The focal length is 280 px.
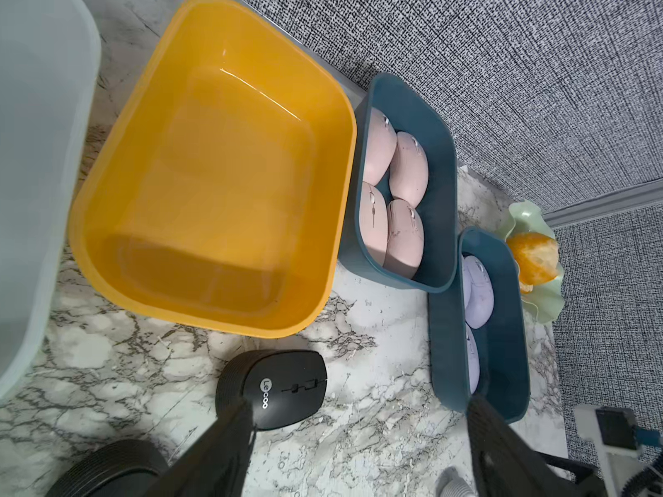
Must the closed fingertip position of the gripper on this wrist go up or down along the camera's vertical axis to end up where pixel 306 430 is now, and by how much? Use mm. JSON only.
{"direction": "down", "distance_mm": 107}

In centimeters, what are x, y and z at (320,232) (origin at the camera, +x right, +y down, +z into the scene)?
(-0.9, -1.4, 26.0)

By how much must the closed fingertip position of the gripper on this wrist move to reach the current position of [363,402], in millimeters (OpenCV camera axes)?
(28, 105, 202)

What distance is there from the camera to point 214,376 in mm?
230

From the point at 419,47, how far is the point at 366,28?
0.075m

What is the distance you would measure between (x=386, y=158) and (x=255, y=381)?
0.895 feet

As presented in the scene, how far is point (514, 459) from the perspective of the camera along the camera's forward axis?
61 millimetres

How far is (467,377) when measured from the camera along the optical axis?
0.977 feet

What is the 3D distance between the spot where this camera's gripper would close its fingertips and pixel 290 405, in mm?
156

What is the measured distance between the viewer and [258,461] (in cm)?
23.3

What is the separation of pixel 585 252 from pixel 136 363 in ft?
2.821

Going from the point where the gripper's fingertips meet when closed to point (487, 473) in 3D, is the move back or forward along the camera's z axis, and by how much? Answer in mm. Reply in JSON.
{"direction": "back", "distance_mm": 20}

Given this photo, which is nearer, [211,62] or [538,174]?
[211,62]

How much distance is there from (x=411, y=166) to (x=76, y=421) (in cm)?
38.3

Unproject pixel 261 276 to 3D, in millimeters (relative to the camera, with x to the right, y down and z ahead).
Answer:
(-63, 24, 264)

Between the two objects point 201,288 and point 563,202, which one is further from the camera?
point 563,202

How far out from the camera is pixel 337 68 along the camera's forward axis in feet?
1.322

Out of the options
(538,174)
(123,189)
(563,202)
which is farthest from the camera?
(563,202)

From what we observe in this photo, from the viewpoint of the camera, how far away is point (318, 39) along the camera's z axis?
37.1 centimetres

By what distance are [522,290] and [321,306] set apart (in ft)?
1.483

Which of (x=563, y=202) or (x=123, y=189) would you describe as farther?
(x=563, y=202)

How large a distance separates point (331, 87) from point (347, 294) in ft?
0.660

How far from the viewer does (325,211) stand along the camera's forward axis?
10.50 inches

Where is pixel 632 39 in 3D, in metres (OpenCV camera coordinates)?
(0.376, -0.246, 0.320)

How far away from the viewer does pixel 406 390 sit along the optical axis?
0.333m

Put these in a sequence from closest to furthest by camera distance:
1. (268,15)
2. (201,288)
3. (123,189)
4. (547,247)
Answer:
(123,189)
(201,288)
(268,15)
(547,247)

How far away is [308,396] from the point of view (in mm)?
242
